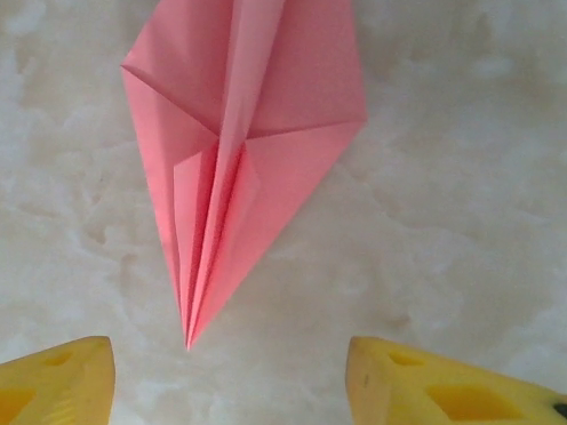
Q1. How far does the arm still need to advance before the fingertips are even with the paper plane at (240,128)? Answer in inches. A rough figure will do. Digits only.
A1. 5

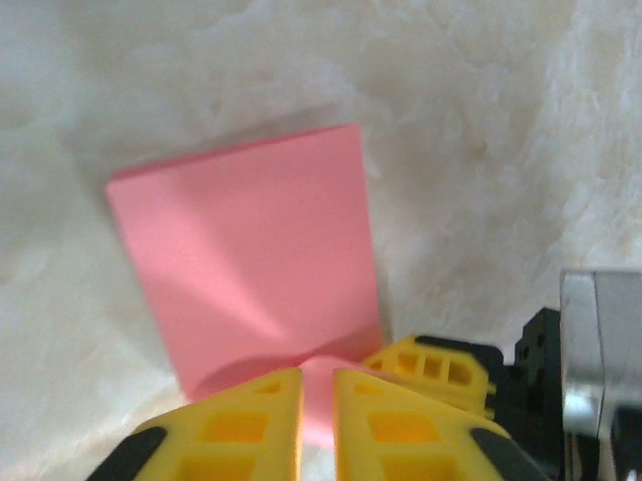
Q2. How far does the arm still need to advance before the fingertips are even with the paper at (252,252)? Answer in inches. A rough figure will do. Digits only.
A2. 3

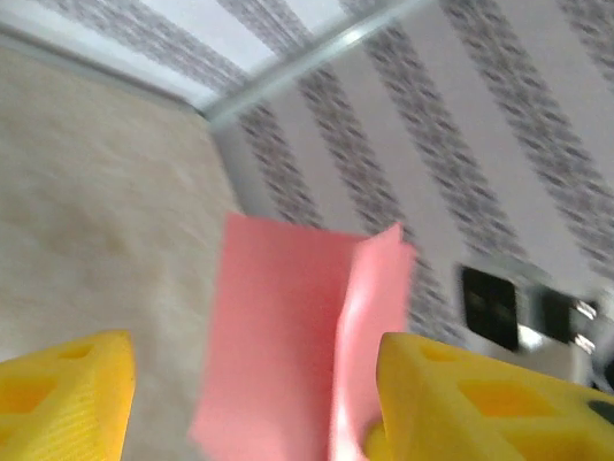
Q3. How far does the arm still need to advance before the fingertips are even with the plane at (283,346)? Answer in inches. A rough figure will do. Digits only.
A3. 3

